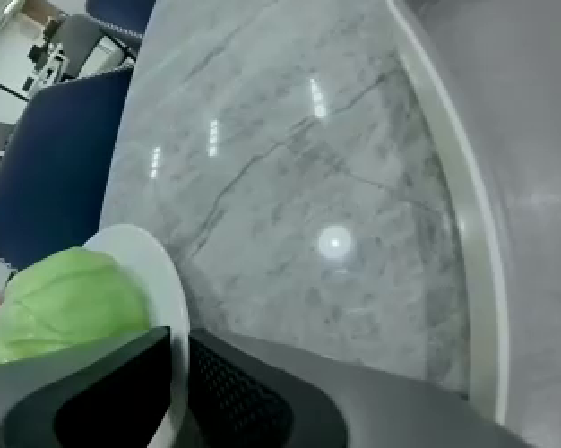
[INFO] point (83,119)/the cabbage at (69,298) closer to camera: the cabbage at (69,298)
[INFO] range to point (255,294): 12.1cm
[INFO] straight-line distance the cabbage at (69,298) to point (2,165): 30.6cm
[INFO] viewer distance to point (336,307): 10.5cm
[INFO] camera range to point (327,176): 12.3cm
